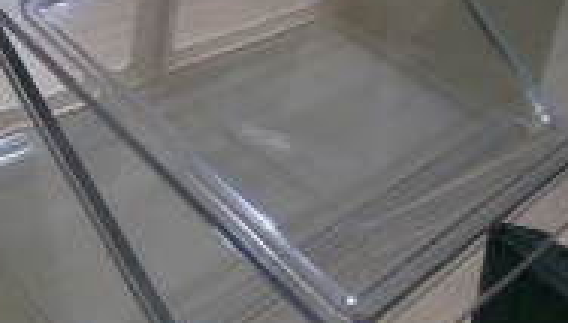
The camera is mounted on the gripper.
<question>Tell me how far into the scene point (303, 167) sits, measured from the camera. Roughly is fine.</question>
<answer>271 mm.</answer>
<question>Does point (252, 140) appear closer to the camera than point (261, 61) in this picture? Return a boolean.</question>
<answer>True</answer>
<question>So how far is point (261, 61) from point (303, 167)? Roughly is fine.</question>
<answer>My estimate is 75 mm.</answer>
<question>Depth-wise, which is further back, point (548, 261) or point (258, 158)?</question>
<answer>Point (258, 158) is the farther one.</answer>
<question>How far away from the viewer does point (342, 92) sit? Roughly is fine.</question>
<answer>The depth is 319 mm.</answer>
